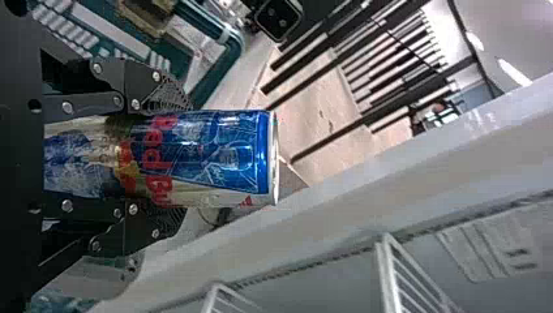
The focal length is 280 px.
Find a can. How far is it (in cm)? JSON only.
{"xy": [189, 159], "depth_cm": 13.9}
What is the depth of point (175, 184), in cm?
14.2
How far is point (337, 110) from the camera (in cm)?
242.6
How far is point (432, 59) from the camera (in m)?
3.24
